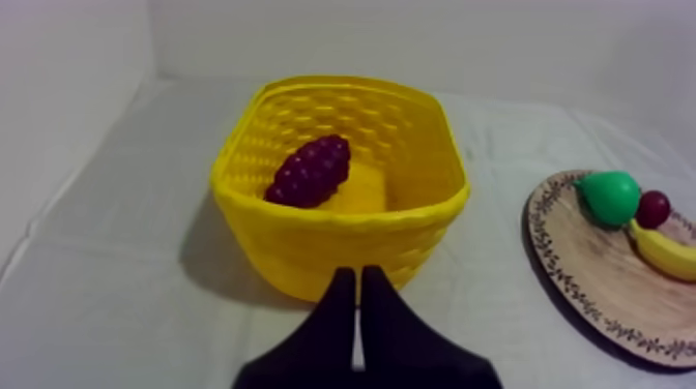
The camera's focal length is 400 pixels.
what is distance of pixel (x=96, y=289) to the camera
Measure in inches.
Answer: Pixel (x=96, y=289) sits about 12.4in away.
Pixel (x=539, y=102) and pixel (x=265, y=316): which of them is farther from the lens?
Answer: The more distant is pixel (x=539, y=102).
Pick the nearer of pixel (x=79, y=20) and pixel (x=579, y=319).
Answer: pixel (x=579, y=319)
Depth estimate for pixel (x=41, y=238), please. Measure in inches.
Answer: Approximately 13.9in.
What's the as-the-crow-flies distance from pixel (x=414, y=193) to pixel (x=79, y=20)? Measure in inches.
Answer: My estimate is 19.2in.
